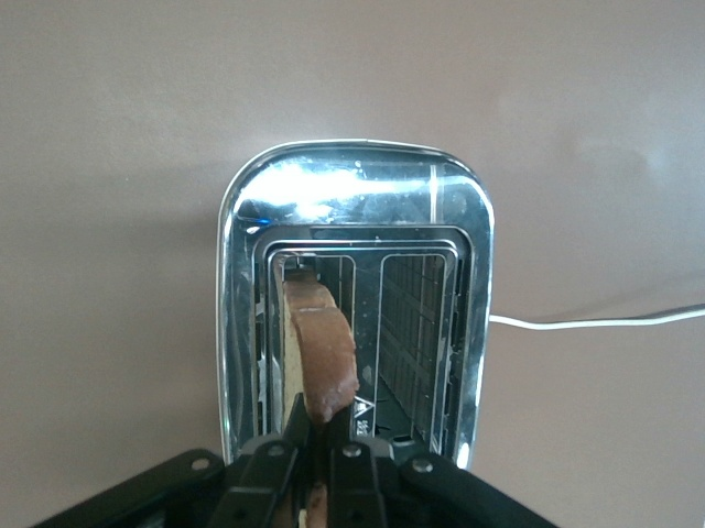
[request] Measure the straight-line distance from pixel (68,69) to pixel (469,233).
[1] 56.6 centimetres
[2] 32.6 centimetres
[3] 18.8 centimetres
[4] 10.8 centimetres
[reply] [2]
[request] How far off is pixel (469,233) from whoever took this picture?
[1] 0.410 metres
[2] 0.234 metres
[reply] [2]
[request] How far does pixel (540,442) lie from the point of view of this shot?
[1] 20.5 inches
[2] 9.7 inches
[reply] [1]
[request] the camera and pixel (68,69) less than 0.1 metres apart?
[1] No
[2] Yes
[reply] [1]
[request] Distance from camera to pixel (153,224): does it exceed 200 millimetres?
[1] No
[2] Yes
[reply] [2]
